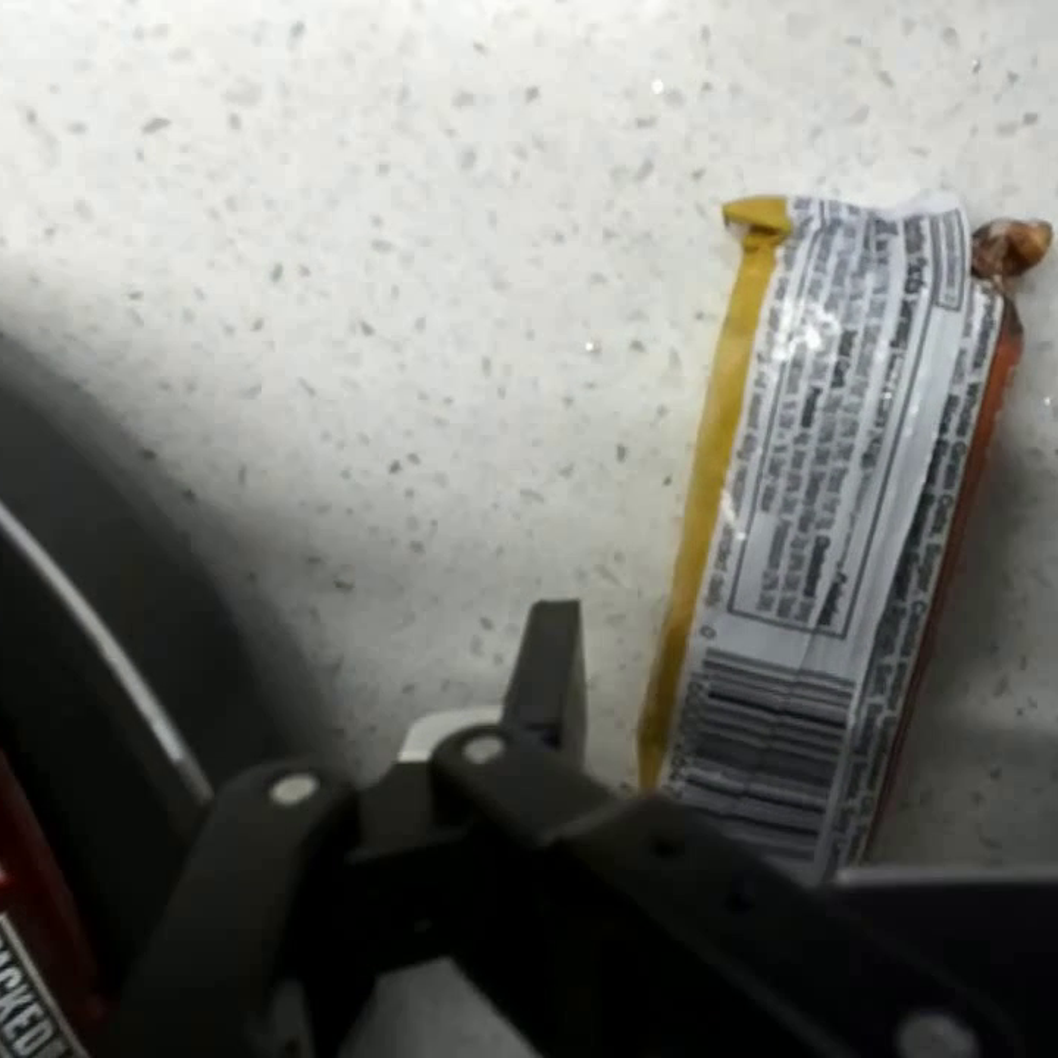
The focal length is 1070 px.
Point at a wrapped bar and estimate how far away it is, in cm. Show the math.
Position in the image: (829, 498)
Endpoints: (684, 505), (953, 557)
Size in the image = √((953 − 684)² + (557 − 505)²) = 274 px
Real size ≈ 4.1 cm
Depth = focal length × real size ÷ size in the image = 1070 × 4.1 ÷ 274 = 16.0 cm
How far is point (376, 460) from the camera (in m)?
0.18
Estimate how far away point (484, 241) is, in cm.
17.4
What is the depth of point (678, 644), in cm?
16.7
